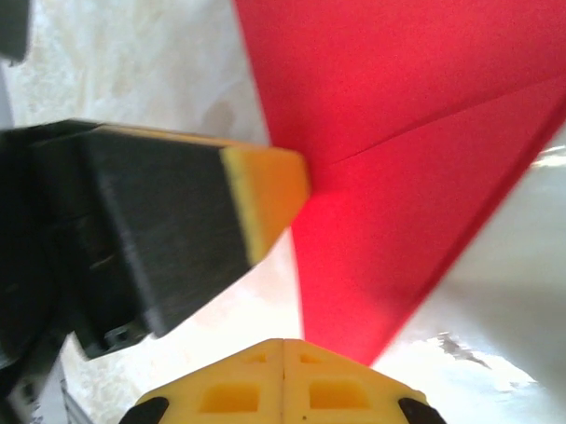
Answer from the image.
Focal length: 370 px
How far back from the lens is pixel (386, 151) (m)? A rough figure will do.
Around 0.11 m.

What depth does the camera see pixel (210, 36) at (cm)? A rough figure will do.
Roughly 16 cm.

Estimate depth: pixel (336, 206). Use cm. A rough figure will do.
12 cm.

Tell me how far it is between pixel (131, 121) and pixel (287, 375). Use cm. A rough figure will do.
Just about 20 cm.

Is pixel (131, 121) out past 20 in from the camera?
No

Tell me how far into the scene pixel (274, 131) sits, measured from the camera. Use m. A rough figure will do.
Looks like 0.14 m.

